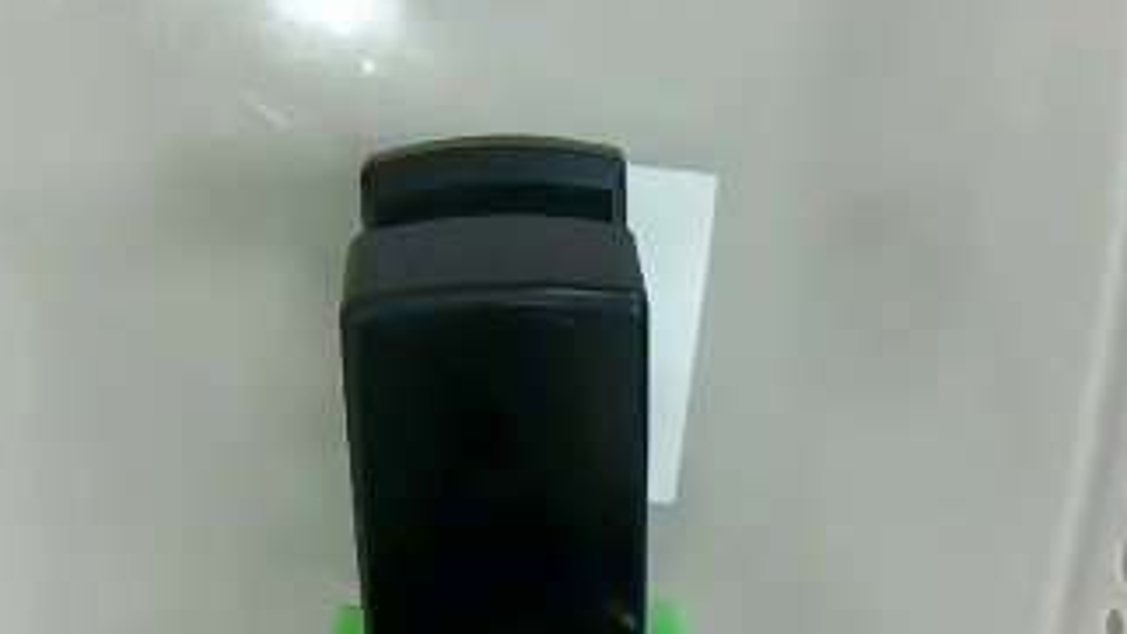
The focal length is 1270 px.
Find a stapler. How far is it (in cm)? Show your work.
Pixel: (491, 478)
Endpoints: (360, 605), (644, 603)
Size in pixels = √((644 − 360)² + (605 − 603)²) = 284 px
True size ≈ 2.5 cm
Depth = focal length × true size ÷ size in pixels = 1270 × 2.5 ÷ 284 = 11.2 cm
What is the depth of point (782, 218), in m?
0.186
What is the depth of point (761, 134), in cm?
18.4
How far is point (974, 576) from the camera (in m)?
0.200
